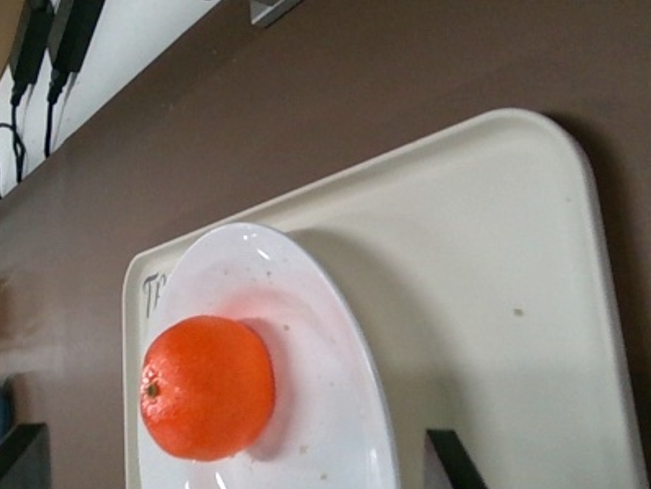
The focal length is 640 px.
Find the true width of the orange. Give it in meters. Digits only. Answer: 0.064
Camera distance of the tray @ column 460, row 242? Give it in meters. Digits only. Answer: 0.247
